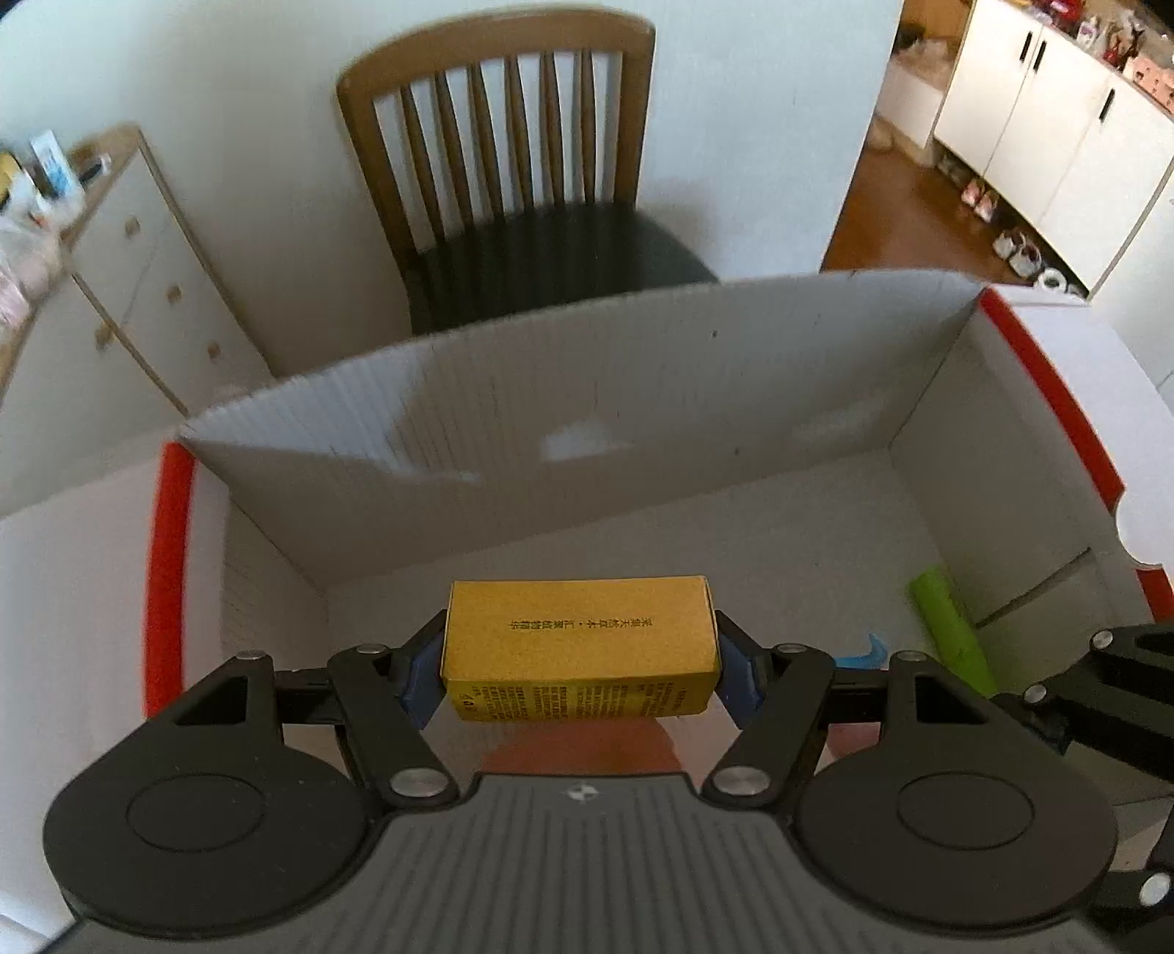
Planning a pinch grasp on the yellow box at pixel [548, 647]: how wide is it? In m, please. 0.034
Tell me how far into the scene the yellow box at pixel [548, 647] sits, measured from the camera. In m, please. 0.121
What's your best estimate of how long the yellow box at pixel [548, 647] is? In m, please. 0.063
